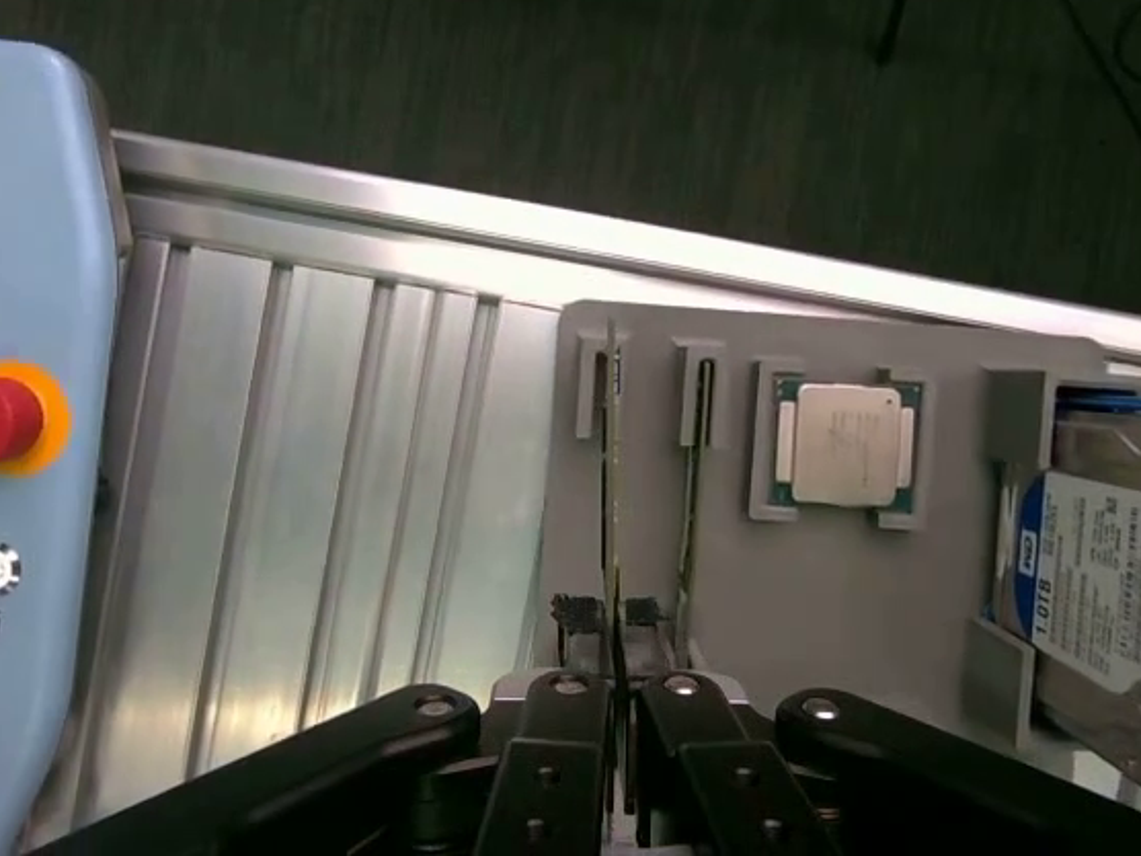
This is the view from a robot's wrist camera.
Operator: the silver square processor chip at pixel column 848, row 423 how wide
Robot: about 3.7 cm
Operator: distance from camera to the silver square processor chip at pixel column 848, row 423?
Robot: about 28.5 cm
